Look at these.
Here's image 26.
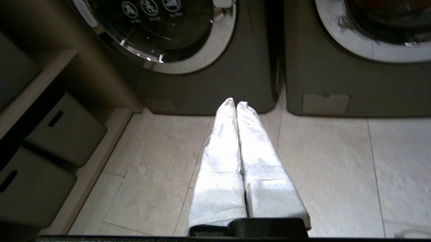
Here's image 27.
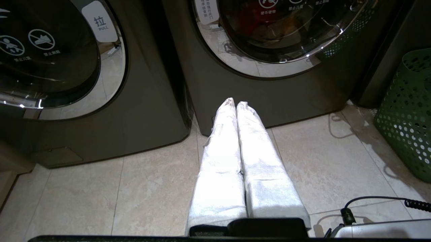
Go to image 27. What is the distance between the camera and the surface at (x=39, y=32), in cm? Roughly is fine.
56
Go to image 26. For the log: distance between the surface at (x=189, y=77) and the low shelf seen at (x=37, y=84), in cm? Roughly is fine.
59
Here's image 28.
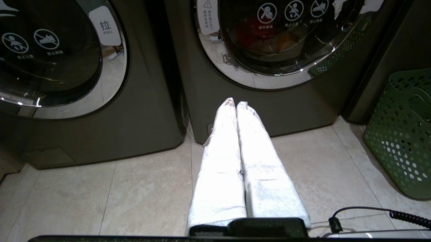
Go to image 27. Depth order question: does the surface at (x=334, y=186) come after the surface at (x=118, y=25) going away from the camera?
Yes.
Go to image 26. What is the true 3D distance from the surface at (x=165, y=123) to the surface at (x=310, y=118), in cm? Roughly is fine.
74
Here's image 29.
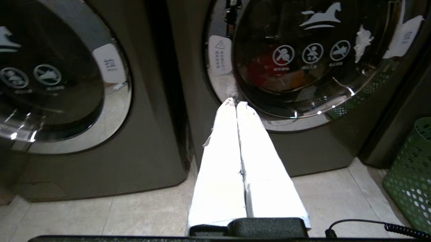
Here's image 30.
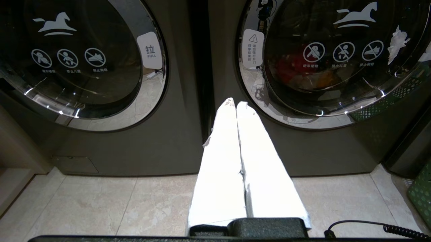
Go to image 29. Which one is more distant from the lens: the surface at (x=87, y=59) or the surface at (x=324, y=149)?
surface at (x=324, y=149)
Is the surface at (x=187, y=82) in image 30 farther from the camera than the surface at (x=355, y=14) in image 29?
Yes.
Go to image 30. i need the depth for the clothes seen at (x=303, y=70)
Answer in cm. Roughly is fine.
62
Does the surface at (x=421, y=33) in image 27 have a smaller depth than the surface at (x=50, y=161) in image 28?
Yes.
